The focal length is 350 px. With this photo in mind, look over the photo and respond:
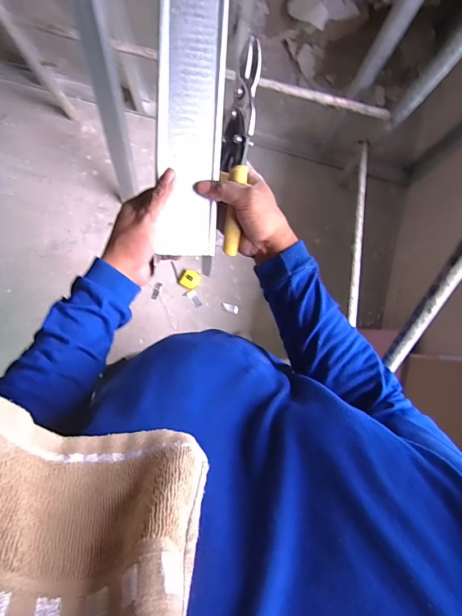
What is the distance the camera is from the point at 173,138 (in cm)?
39.1

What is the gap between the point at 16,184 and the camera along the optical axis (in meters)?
1.392

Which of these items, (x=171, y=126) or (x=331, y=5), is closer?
(x=171, y=126)

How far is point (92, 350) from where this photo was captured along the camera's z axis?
0.371 metres

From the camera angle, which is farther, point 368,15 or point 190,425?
point 368,15

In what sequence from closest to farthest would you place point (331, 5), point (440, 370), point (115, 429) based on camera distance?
point (115, 429), point (440, 370), point (331, 5)

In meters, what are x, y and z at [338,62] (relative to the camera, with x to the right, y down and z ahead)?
(0.430, -0.982, 1.380)

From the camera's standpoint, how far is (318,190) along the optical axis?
144.3cm

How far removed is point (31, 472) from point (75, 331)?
0.206 m

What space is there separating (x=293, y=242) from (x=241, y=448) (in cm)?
25.4

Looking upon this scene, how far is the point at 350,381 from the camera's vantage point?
391 millimetres

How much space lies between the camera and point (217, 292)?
1370mm

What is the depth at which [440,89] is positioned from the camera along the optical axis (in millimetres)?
1309

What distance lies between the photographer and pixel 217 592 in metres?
0.156

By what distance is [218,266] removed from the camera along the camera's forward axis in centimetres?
135.9

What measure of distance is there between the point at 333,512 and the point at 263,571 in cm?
5.5

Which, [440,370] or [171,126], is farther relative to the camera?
[440,370]

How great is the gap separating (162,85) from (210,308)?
1.024 metres

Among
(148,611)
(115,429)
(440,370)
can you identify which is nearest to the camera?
(148,611)

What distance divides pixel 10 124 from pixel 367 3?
4.680 feet

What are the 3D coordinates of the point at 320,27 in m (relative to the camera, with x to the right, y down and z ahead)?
(0.337, -1.052, 1.298)

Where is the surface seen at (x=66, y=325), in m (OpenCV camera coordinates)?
(-0.171, 0.018, 0.360)

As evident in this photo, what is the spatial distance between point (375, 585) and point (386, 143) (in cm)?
158.5
